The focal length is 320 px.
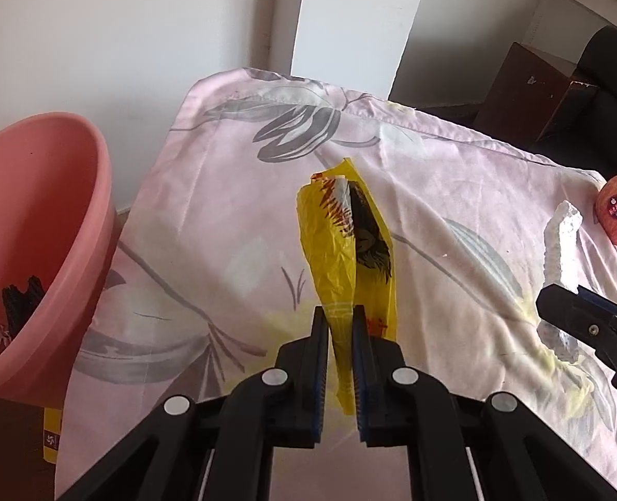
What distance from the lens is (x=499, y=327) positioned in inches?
6.81

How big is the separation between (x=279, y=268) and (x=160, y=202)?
0.289 feet

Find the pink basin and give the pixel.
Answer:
(16, 247)

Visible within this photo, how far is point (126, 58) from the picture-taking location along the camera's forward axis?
0.423 meters

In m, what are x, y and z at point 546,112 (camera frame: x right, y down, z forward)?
(0.551, -0.322, 0.540)

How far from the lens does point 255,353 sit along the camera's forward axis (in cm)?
15.0

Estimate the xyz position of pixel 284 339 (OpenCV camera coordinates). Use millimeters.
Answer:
(-13, 44, 156)

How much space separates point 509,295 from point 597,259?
0.145 m

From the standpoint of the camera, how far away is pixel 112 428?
0.111 metres

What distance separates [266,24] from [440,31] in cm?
71.2

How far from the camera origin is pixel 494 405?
6.3 centimetres

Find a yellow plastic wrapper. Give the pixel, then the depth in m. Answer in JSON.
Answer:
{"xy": [342, 241], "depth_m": 0.114}

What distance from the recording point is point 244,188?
0.210 m

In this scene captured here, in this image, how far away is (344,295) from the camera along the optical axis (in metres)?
0.113

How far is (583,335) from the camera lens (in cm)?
10.3

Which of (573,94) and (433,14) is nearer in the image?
(573,94)

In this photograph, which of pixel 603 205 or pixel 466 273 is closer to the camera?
pixel 466 273

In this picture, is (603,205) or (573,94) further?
(573,94)

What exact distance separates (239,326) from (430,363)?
103 mm
